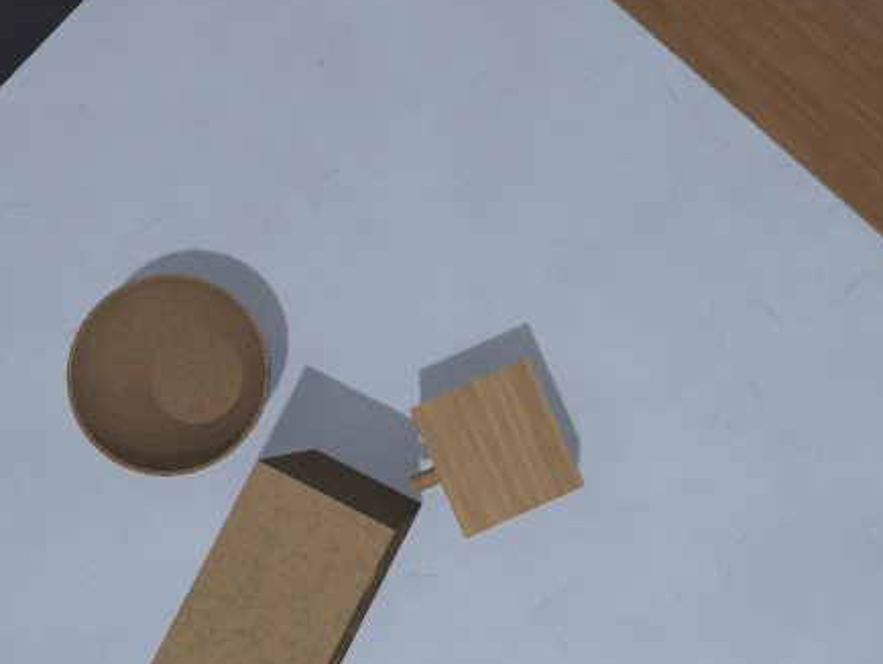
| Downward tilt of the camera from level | 82° |
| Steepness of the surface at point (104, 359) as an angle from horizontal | 57° |
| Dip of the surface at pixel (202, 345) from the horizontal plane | 0° |
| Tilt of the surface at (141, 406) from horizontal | 49° |
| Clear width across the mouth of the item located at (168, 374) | 8.6cm |
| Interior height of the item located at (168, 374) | 3.3cm |
